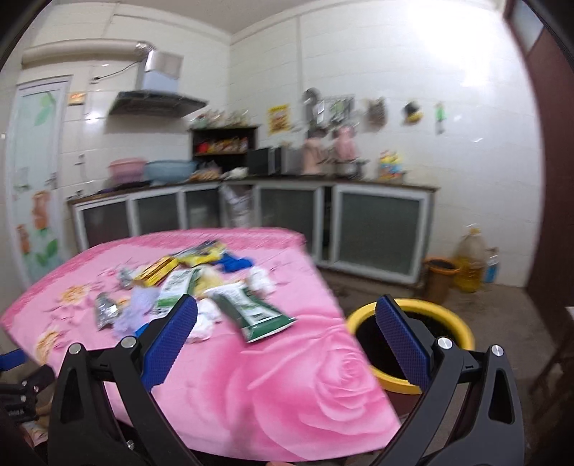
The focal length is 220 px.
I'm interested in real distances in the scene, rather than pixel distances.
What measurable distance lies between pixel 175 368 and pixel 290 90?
2461 millimetres

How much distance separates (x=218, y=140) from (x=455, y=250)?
9.118 ft

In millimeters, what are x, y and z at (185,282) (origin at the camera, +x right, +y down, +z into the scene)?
(-197, 96, 387)

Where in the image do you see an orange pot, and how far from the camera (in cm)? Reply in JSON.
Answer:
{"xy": [439, 277], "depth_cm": 113.7}

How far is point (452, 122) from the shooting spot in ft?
4.098

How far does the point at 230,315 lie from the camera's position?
33.2cm

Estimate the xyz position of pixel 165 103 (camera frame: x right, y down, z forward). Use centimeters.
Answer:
(-114.5, -121.2, 156.5)

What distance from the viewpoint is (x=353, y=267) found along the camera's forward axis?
4.769 feet

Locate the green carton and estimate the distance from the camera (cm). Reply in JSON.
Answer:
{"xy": [250, 312], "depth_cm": 32.1}

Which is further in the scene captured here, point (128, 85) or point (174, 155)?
point (174, 155)

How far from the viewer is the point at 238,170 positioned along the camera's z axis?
84.92 inches

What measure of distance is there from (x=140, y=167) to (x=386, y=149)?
2.075 metres

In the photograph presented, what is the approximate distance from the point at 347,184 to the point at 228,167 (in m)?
1.757

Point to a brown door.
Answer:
(553, 179)

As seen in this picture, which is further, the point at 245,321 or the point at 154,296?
the point at 154,296

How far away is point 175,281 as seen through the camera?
0.392m

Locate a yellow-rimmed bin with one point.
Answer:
(375,347)

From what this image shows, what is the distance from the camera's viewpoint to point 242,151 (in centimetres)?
241.5

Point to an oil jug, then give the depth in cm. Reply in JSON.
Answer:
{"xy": [471, 263], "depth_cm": 122.3}

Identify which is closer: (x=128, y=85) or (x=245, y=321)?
(x=245, y=321)

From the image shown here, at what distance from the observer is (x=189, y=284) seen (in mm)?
386

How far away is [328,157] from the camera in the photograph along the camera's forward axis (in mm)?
1867
